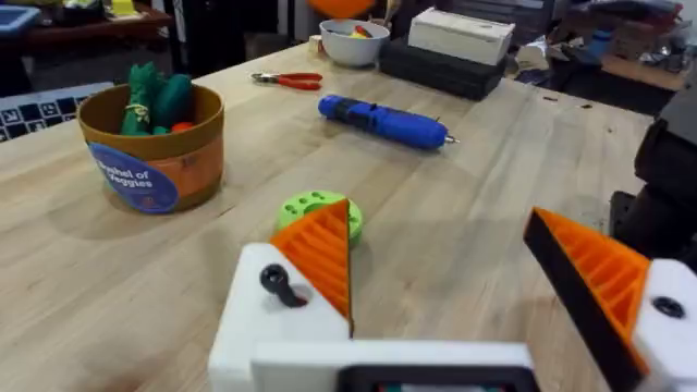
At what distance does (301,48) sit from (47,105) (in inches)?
36.89

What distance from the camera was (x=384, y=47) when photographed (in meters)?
0.825

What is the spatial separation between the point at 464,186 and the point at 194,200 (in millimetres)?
334

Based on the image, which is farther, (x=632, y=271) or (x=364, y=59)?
(x=364, y=59)

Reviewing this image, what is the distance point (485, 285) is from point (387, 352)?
1.032 ft

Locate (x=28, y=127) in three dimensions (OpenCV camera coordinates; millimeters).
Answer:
(-1023, -233, 1281)

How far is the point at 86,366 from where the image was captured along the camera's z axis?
0.284m

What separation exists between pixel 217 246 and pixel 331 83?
0.488m

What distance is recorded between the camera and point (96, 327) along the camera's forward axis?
309 mm

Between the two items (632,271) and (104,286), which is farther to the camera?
(104,286)

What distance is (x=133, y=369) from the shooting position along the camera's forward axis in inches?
11.22

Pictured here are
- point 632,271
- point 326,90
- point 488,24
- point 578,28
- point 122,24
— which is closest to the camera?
point 632,271

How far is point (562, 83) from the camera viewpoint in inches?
58.30

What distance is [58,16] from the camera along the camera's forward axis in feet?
4.003

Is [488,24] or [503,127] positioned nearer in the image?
[503,127]

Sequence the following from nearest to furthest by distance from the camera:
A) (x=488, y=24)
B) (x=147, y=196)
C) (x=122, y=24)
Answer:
(x=147, y=196), (x=488, y=24), (x=122, y=24)

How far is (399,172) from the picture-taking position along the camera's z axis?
1.754 feet

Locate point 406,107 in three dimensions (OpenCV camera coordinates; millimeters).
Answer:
(111, -167, 716)

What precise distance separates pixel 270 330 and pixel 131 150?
30.9 centimetres

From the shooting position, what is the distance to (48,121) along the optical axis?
131.1 centimetres

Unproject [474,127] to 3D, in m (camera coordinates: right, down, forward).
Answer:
(0.219, -0.123, 0.675)

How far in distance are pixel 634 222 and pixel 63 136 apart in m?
0.705

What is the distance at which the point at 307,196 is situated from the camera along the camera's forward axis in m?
0.437
